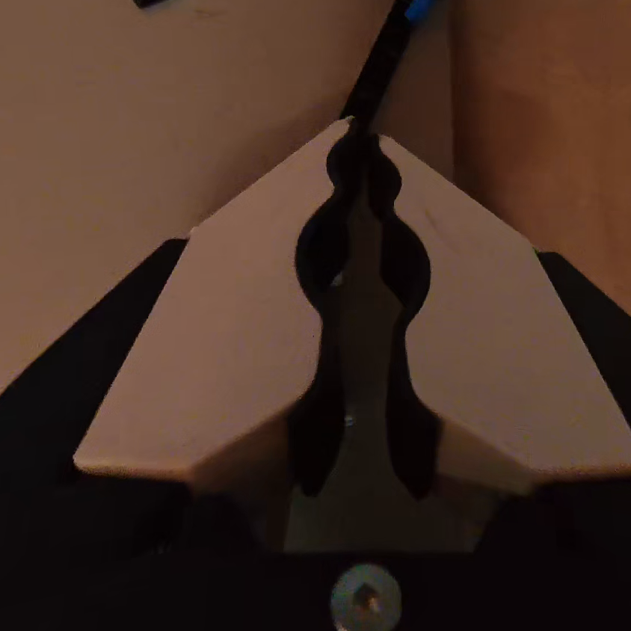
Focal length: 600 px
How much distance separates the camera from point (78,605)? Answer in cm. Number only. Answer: 5.9
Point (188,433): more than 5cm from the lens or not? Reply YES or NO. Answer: YES
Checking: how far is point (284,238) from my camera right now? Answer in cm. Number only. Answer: 9.8
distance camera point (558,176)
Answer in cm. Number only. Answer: 19.3
